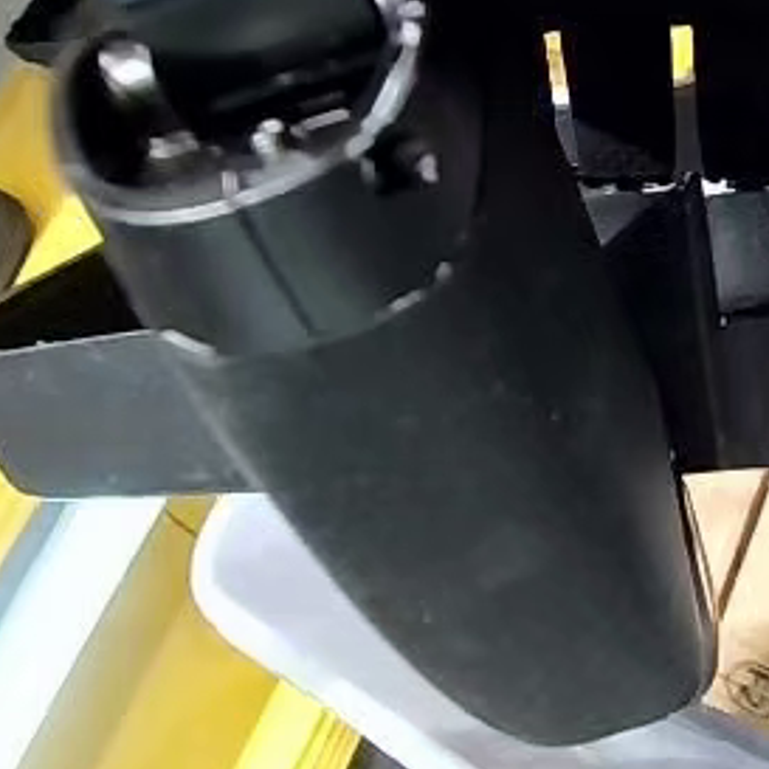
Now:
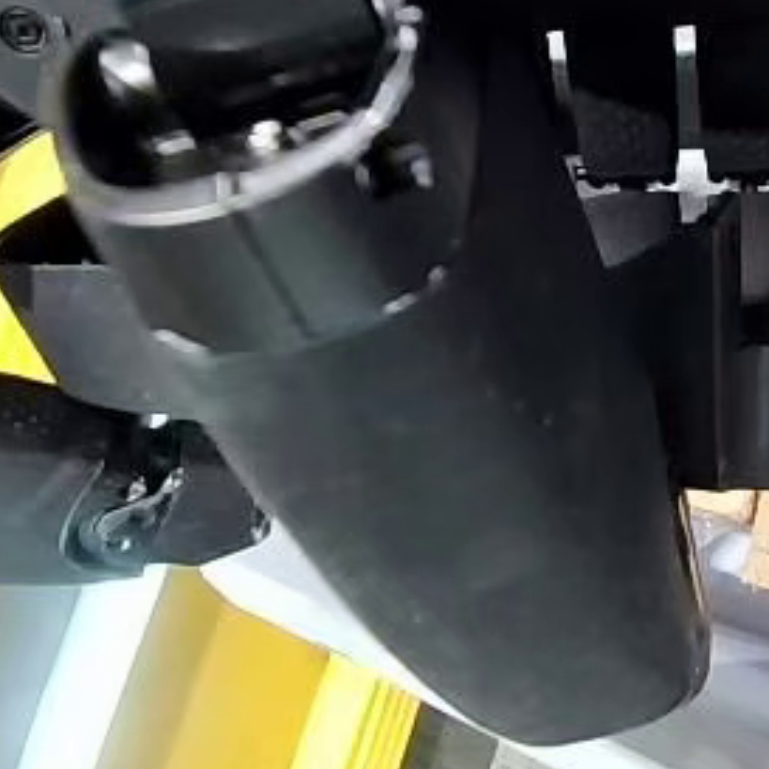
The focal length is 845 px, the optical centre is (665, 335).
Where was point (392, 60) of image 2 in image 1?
on the gripper
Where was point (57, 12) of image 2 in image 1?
hidden
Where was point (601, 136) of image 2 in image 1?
moved
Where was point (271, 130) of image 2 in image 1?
on the gripper
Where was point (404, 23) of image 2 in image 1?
on the gripper
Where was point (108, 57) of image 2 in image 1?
on the gripper
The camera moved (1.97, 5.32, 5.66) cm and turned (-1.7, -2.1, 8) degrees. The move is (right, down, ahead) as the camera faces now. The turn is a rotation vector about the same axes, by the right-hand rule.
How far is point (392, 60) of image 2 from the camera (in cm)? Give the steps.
In image 1: it moves with the camera, so can't triangulate
Estimated depth: about 5.0 cm
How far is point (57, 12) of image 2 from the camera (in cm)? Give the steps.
In image 1: hidden, so can't triangulate
Estimated depth: about 11.5 cm
